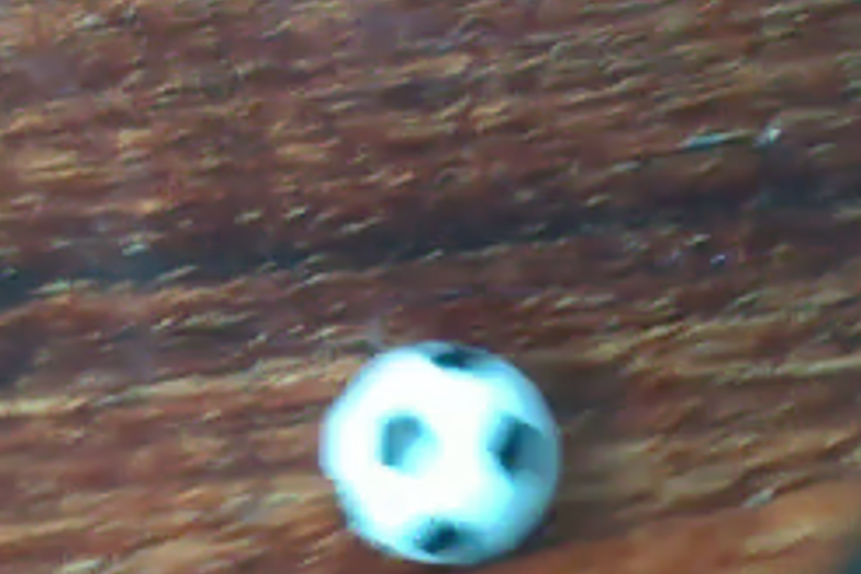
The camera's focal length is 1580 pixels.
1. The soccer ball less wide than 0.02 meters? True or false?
False.
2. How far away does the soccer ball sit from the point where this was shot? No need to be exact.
About 0.25 meters.
